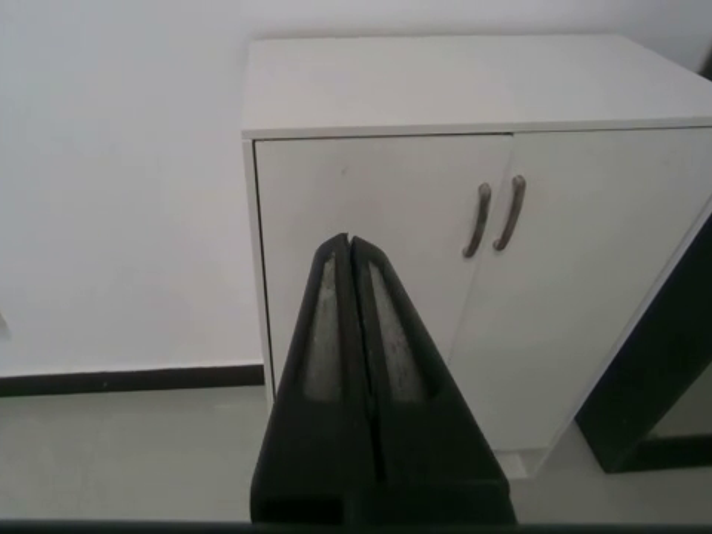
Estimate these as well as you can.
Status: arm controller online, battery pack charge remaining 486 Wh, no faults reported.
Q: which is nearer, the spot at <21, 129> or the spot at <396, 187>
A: The spot at <396, 187>
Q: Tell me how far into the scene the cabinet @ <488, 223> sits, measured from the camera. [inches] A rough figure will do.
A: Approx. 19 in
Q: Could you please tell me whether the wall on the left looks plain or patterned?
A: Plain, with no pattern
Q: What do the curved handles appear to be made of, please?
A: Metal, by the look of it
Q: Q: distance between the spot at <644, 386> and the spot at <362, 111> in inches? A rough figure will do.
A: Approx. 27 in
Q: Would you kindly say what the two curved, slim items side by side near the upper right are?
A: They are the door handles of the cabinet.
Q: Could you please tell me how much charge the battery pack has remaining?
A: 486 Wh
